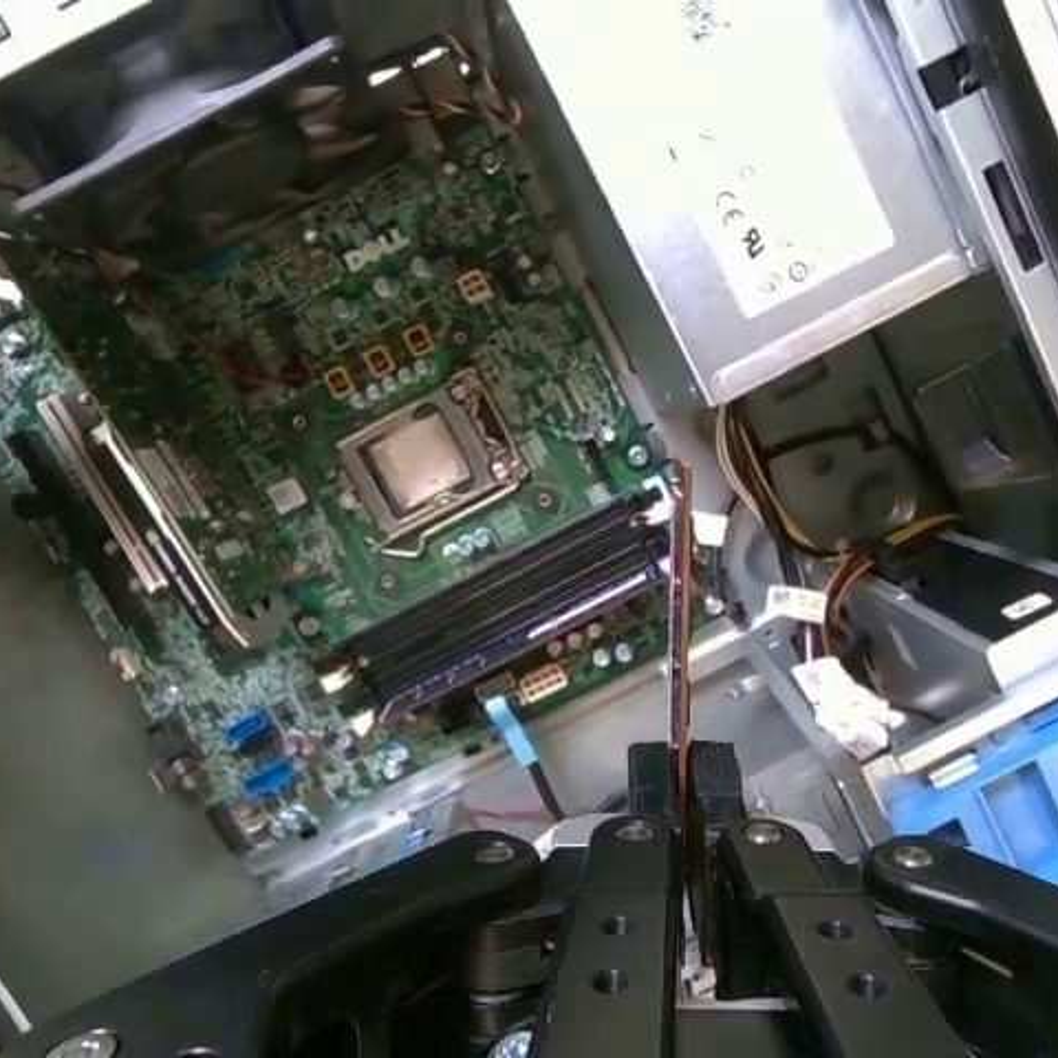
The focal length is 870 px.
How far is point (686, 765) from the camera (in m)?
0.160
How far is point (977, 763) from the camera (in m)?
0.236
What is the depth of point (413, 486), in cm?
36.0
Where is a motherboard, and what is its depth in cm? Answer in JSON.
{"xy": [333, 468], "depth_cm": 36.2}
